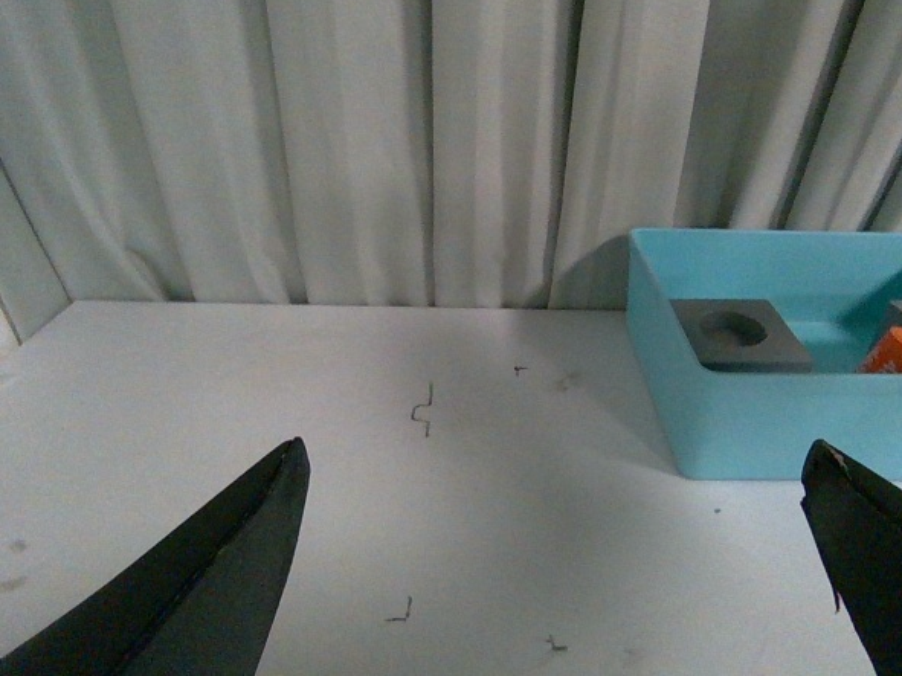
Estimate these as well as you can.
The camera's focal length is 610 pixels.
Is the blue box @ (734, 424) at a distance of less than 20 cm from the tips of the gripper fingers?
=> Nope
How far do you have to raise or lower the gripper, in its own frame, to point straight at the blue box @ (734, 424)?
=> Down: 19.9 cm
